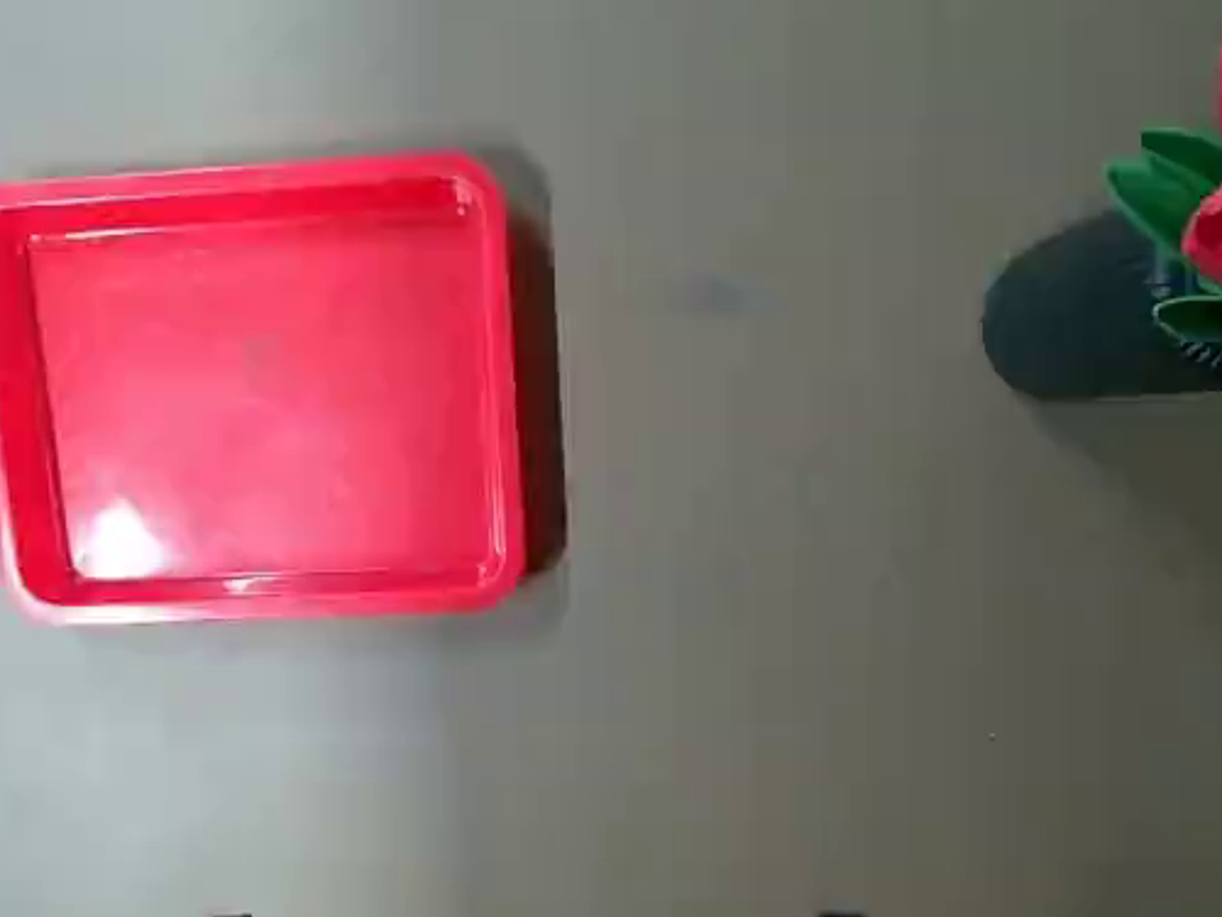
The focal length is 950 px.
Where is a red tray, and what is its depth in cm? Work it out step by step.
Position in the image: (243, 368)
Endpoints: (227, 169), (250, 616)
Size in pixels = √((250 - 227)² + (616 - 169)²) = 448 px
Actual size ≈ 26.1 cm
Depth = focal length · actual size / size in pixels = 950 · 26.1 / 448 = 55.3 cm
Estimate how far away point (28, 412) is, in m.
0.587
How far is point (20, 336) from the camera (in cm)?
58.2
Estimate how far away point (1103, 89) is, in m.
0.534
